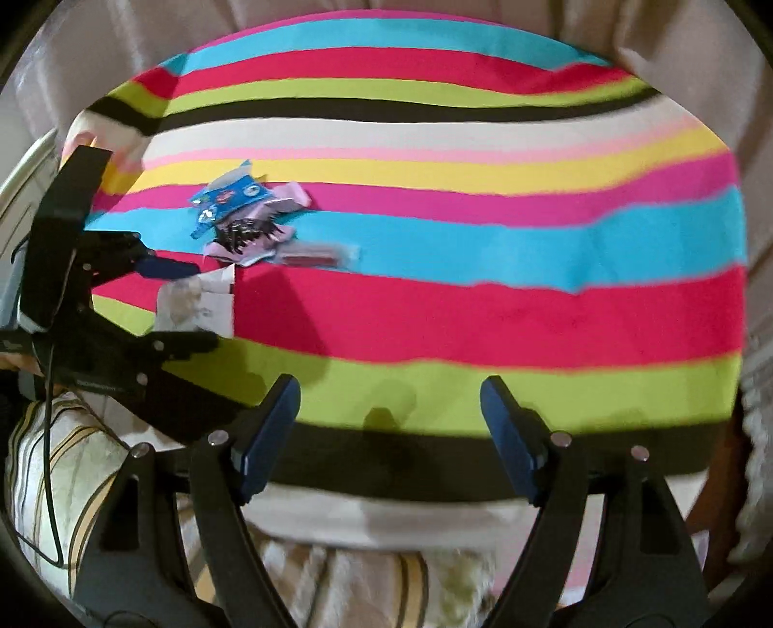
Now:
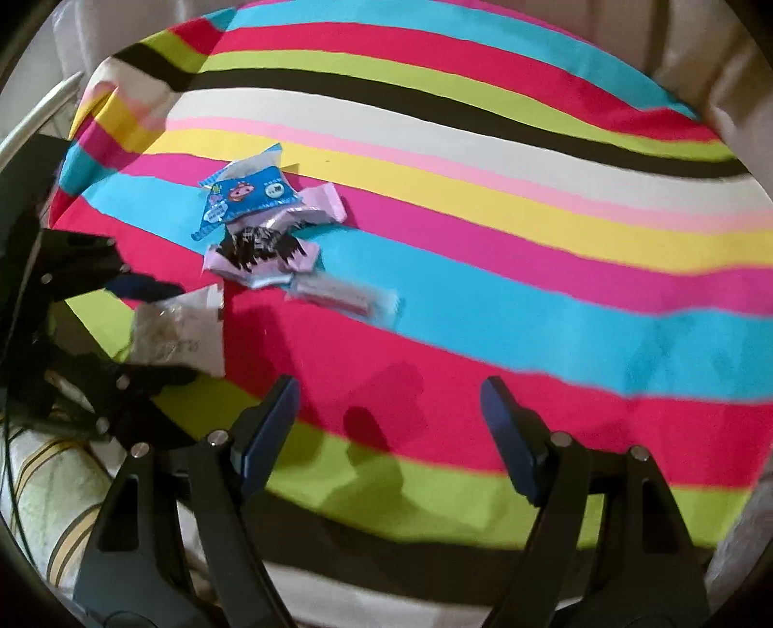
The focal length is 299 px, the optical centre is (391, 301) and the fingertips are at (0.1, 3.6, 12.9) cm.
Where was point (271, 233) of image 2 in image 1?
[254, 221]
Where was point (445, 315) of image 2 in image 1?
[398, 255]
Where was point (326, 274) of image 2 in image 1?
[300, 241]
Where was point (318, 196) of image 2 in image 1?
[286, 191]
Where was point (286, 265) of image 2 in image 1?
[269, 241]
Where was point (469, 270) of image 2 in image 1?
[413, 221]
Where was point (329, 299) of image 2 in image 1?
[305, 258]
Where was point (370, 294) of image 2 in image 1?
[336, 249]
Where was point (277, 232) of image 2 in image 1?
[259, 220]
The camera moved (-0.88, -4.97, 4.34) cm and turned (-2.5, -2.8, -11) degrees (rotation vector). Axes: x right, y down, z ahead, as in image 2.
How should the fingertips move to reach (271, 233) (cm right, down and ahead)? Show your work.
In image 1: (254, 221)
Lens distortion: too large to triangulate
Depth ≈ 17.3 cm
Right of the camera ≈ -7.5 cm
Down from the camera ≈ -4.3 cm
From the fingertips = (right, down, depth) - fingertips = (-7.5, -4.3, 17.3) - (0.1, 3.6, 12.9) = (-7.6, -7.9, 4.4) cm
Would the fingertips close on that exact spot? no
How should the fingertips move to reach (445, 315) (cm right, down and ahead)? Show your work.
In image 1: (398, 255)
Lens distortion: small
With the camera's turn undone = (398, 255) rotated by (2.5, 2.8, 11) degrees = (423, 245)
Disparity in y = 245 - 315 = -70 px
Pixels from centre = 245 - 301 = -56 px
Depth = (focal length · move down - pixels from centre · move ahead) / disparity = (299 · (-4.97) - (-56) · 4.34) / (-70) = (-1486.03 - (-243.04)) / (-70) = -1242.99 / (-70) = 17.8 cm
Right of the camera = (x - centre x) · depth / focal length = (445 - 391) · 17.8 / 299 = 3.2 cm
Down from the camera = (y - centre y) · depth / focal length = (315 - 301) · 17.8 / 299 = 0.8 cm
From the fingertips = (right, down, depth) - fingertips = (3.2, 0.8, 17.8) - (0.1, 3.6, 12.9) = (3.1, -2.8, 4.9) cm
Would the fingertips close on that exact spot? no
